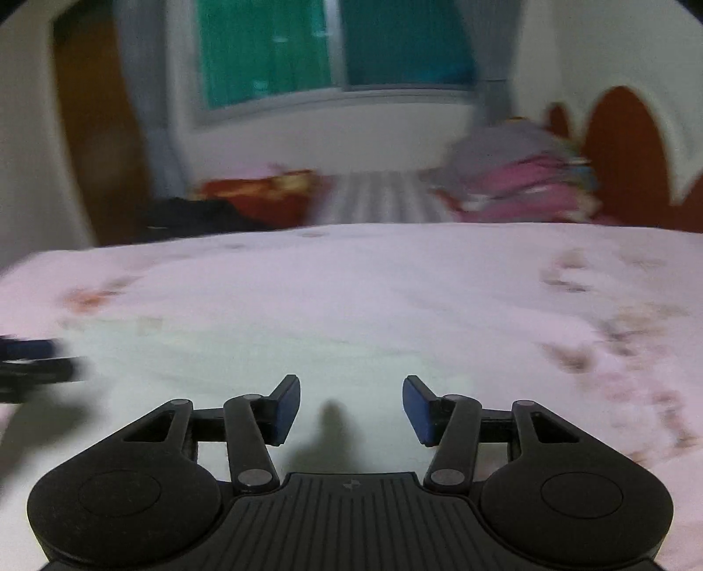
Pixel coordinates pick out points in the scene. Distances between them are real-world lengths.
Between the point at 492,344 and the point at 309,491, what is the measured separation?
0.208 m

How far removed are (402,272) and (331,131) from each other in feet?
4.938

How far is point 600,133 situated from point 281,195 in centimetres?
127.9

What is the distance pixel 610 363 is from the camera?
192mm

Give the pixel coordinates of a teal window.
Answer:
(334,44)

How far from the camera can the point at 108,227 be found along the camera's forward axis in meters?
1.847

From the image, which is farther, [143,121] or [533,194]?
[143,121]

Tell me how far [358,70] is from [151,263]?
1548 mm

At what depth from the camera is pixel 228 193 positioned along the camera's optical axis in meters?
1.207

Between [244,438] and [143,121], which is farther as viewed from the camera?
[143,121]

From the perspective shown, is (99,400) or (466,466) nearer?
(466,466)

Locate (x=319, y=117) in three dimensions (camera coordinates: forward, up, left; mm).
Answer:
(1492, 972, 150)

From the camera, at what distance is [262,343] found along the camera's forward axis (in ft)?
0.812

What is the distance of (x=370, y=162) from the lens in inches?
63.15

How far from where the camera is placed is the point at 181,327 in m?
0.272

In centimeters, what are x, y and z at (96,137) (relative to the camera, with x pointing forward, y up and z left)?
(145.9, 110.7, 166.9)

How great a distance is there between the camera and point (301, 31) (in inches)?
48.91

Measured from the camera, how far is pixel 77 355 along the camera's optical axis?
0.800 ft
